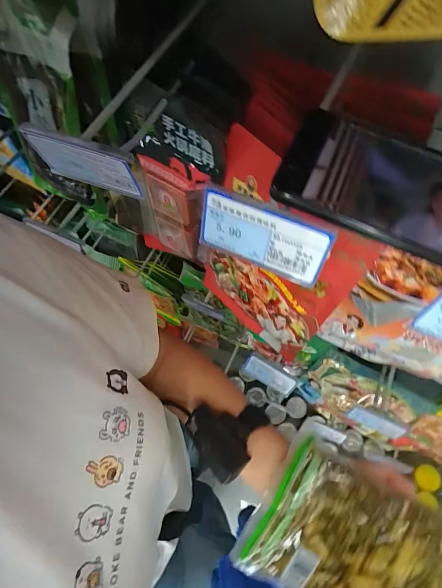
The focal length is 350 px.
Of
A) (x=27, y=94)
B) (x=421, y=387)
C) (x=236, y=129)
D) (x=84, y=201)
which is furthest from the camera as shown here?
(x=421, y=387)

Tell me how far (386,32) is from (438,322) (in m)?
0.163

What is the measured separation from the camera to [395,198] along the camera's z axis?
7.98 inches

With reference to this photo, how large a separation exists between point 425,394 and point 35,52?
0.689m

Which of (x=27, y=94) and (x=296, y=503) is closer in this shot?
(x=296, y=503)

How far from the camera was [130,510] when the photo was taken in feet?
0.801

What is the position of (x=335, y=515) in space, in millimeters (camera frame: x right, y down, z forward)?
(102, 196, 305)

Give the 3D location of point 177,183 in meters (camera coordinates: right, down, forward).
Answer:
(-0.047, -0.118, 0.369)

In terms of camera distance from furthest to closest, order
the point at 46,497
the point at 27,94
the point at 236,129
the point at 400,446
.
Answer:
1. the point at 400,446
2. the point at 27,94
3. the point at 236,129
4. the point at 46,497

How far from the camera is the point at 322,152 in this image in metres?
0.211

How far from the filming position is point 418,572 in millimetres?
303

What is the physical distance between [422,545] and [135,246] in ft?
2.442

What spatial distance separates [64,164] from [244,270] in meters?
0.201

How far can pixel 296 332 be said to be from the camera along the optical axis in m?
0.386

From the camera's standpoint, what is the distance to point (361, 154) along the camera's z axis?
21.2 centimetres

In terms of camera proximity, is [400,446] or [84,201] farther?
[400,446]

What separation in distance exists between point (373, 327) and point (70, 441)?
28.3cm

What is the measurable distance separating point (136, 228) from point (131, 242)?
12.9 cm

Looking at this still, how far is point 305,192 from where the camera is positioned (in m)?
0.198

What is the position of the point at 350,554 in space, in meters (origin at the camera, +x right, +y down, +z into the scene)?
(0.114, 0.231, 0.306)

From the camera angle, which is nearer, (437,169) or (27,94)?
(437,169)

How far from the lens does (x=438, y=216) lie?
19.9 cm

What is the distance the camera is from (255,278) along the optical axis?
0.373 m
